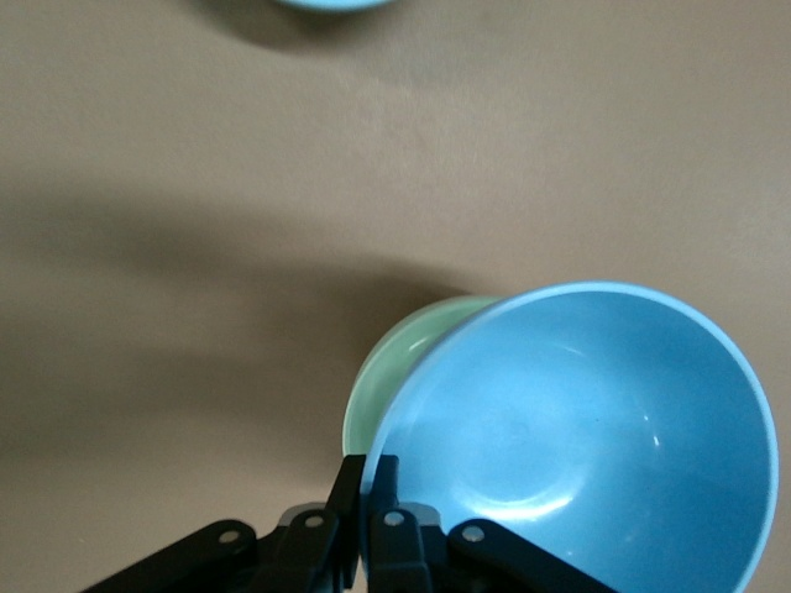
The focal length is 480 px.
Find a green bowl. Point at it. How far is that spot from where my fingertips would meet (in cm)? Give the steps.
Where the fingertips would meet: pixel (369, 482), depth ≈ 16.4 cm
Green bowl: pixel (398, 361), depth ≈ 21.1 cm
Ahead = object depth - fingertip depth = 21.1 - 16.4 = 4.7 cm
Right of the fingertips ≈ 1.0 cm
Down from the fingertips ≈ -3.6 cm
Total distance = √(ahead² + right² + down²) = √(4.7² + 1.0² + (-3.6)²) = 6.0 cm
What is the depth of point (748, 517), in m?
0.163
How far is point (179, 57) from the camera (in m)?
0.218
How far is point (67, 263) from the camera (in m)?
0.231
